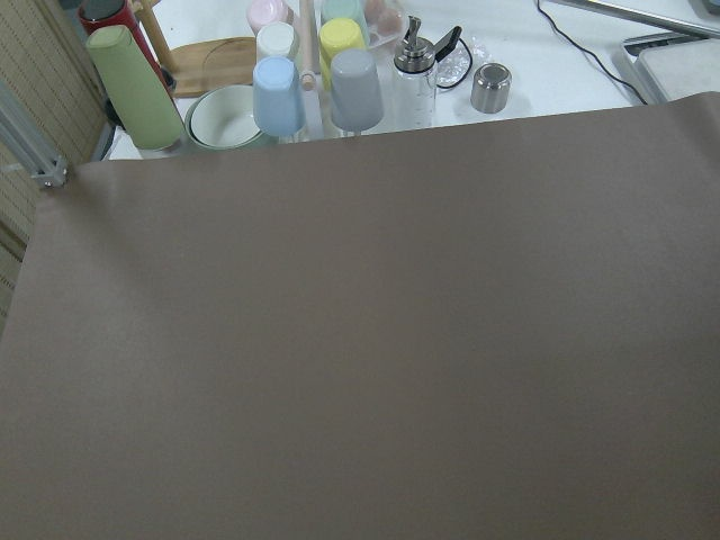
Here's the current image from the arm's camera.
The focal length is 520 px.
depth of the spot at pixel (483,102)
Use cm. About 81 centimeters.
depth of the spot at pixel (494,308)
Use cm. About 54 centimeters.
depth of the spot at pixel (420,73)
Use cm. About 66 centimeters.
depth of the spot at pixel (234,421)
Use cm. About 50 centimeters.
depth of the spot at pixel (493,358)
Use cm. About 51 centimeters.
